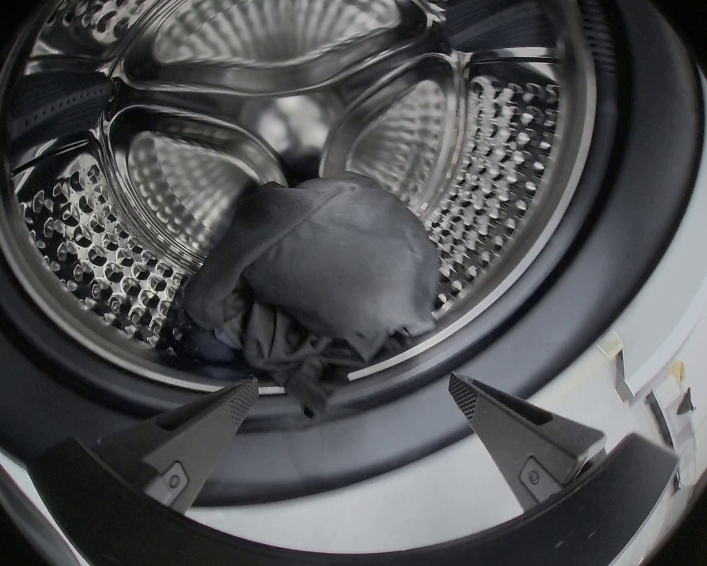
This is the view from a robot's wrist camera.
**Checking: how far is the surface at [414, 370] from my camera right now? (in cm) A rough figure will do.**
14

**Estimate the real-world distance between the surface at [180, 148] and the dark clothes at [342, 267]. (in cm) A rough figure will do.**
25

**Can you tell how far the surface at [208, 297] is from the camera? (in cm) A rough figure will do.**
13

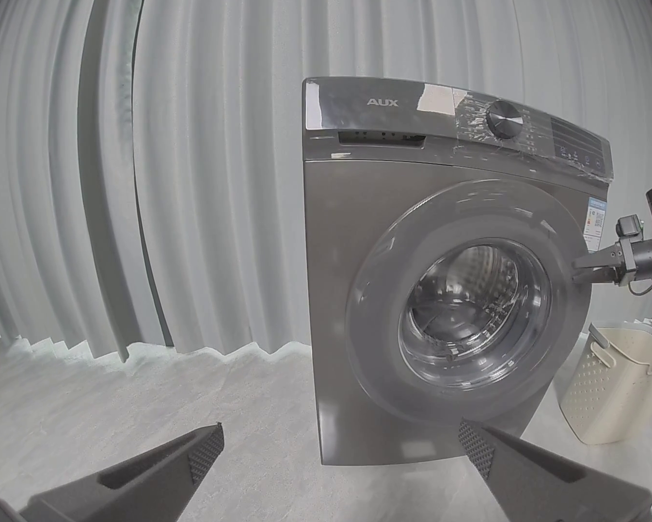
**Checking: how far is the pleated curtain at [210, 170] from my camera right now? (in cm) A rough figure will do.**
89

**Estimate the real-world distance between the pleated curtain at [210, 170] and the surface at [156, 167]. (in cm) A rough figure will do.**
22

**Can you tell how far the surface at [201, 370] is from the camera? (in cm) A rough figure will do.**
95

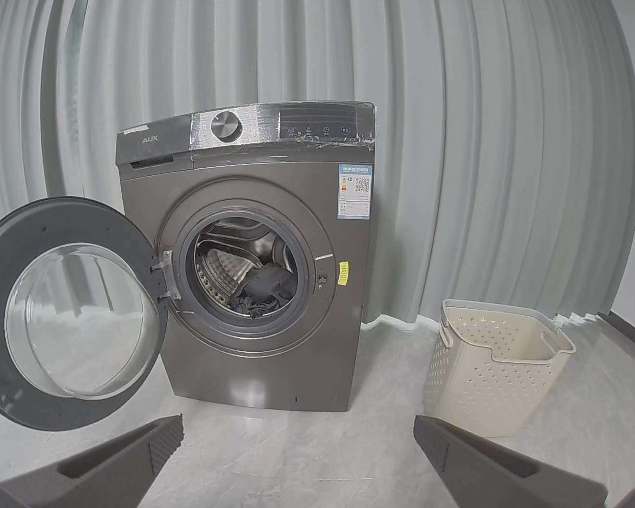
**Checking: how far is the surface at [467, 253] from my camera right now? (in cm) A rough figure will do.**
116

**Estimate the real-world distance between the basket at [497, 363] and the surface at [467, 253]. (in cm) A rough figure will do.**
77

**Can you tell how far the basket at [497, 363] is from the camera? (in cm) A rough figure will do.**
51

